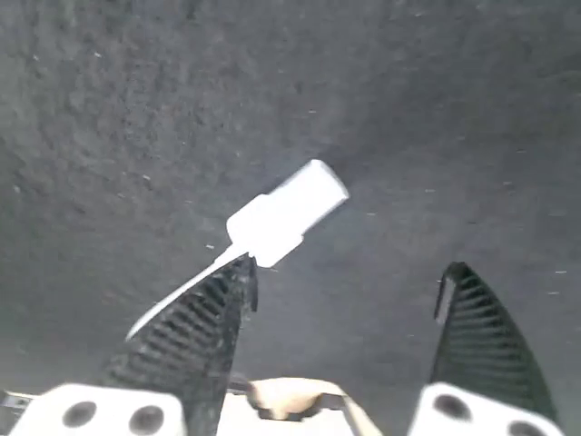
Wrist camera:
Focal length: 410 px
### Find the distance between the black cloth @ (408, 110) and the surface at (200, 14). Report lengths in cm.
7.6 cm

### Along the viewing direction, how far away is the black cloth @ (408, 110) (cm)?
14.3 cm

### Tell me the distance from the viewpoint to the surface at (171, 126). Report lengths in cm.
15.1 cm

### Let me check the distance from the surface at (171, 126) to the surface at (77, 189). Report lengths in cm.
5.0 cm

### What is the direct line distance between the surface at (221, 43) and the surface at (527, 110) (cm)?
10.6 cm

